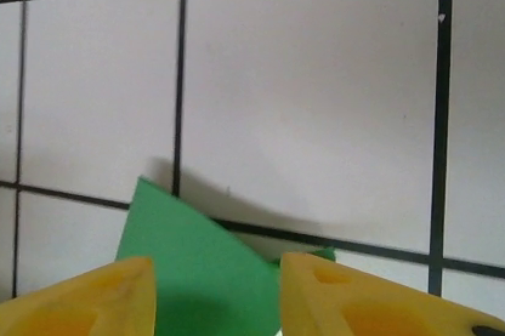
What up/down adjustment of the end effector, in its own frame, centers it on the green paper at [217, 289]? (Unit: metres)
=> down: 0.069
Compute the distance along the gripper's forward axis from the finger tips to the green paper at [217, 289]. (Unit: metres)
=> 0.060
